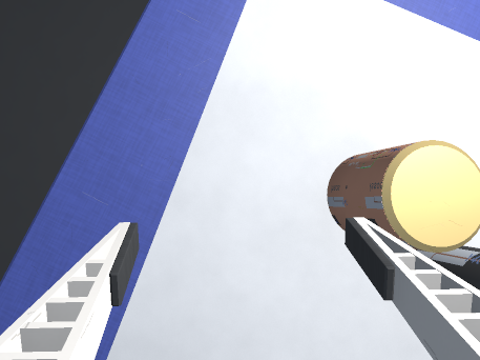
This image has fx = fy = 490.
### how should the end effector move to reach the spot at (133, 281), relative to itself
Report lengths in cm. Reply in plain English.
Estimate: 6.9 cm left, 13.4 cm down and 23.1 cm forward.

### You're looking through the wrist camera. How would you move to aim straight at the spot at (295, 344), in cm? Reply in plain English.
6.5 cm right and 18.9 cm down should do it.

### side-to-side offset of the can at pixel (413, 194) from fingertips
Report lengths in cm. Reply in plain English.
Approximately 12.5 cm right.

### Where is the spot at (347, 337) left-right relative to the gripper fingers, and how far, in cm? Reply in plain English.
10.9 cm right, more or less.

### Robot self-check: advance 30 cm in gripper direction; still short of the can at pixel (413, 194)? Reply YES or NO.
NO

